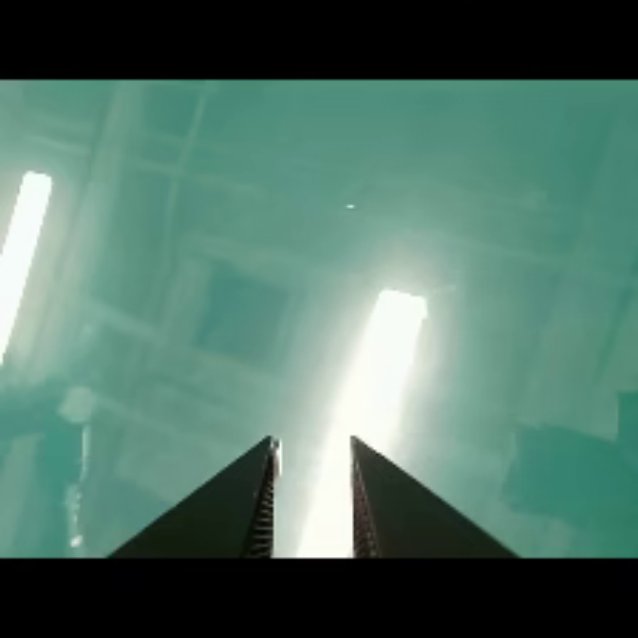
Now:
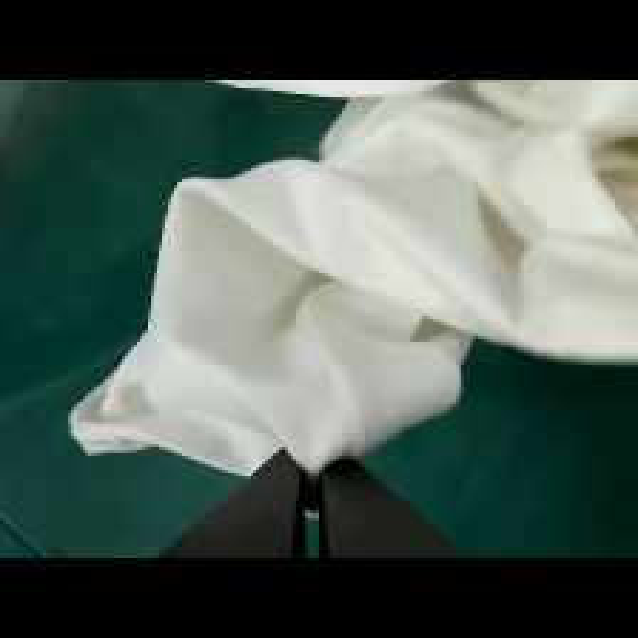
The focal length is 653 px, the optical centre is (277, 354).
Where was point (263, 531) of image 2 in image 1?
on the gripper
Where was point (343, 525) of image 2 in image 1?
on the gripper
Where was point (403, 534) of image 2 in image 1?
on the gripper
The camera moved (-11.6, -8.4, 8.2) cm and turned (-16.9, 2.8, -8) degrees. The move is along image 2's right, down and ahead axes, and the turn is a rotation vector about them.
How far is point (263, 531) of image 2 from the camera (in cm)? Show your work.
Same point in image 1: it moves with the camera, so can't triangulate
Estimated depth ≈ 11.4 cm
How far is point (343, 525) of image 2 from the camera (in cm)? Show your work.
Same point in image 1: it moves with the camera, so can't triangulate
Estimated depth ≈ 12.0 cm
